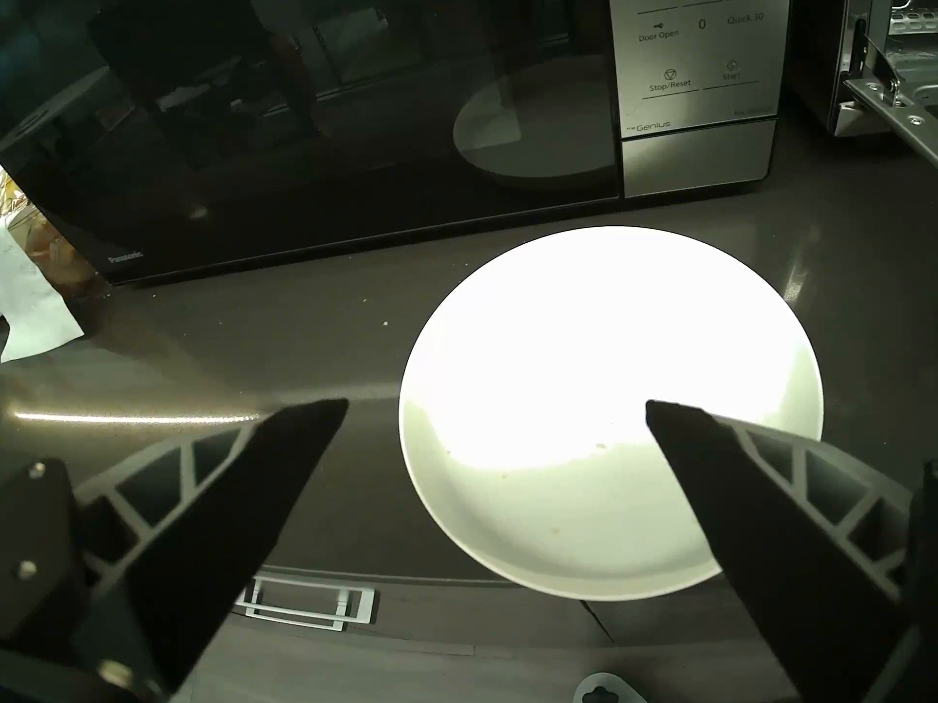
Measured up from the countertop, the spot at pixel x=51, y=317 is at 2.9 cm.
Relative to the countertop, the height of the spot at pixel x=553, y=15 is 12.8 cm.
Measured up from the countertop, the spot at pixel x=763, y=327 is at 1.7 cm.
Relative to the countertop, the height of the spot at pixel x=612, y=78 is 9.2 cm.
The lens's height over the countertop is 20.8 cm.
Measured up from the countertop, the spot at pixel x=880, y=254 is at 0.0 cm.
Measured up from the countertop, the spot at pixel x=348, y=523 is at 0.0 cm.
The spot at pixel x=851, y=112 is 4.5 cm above the countertop.
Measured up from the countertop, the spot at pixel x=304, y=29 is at 15.1 cm.
